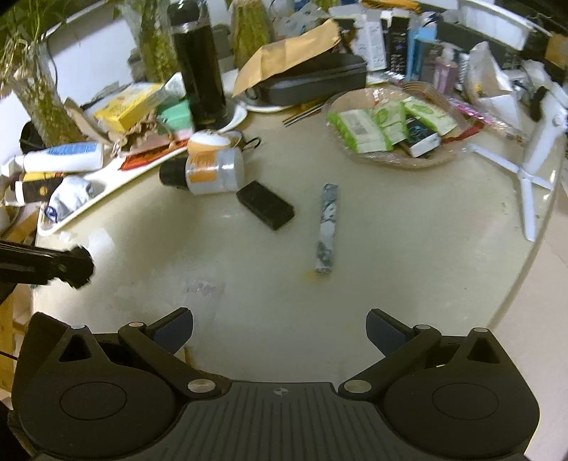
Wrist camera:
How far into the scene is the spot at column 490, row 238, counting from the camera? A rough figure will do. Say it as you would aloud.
Ten inches.
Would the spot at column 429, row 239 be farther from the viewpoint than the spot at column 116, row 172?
No.
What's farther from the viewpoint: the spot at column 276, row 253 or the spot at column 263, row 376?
The spot at column 276, row 253.
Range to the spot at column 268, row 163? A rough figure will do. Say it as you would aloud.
Fourteen inches.
